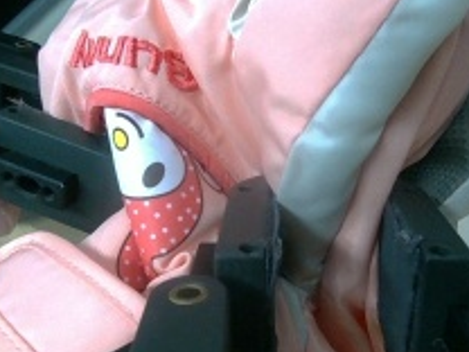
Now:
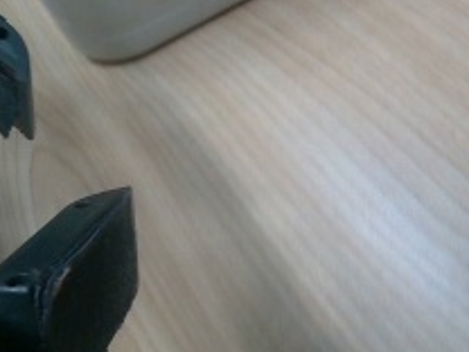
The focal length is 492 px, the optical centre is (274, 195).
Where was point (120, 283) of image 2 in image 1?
on the gripper
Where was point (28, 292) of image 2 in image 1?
on the gripper
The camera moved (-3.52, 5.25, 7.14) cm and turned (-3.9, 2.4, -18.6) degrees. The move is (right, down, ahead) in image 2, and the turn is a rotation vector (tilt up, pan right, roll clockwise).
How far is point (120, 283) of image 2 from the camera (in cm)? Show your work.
In image 1: it moves with the camera, so can't triangulate
Depth by eye ≈ 8.4 cm
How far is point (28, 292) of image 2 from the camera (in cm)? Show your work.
In image 1: it moves with the camera, so can't triangulate
Depth by eye ≈ 6.0 cm
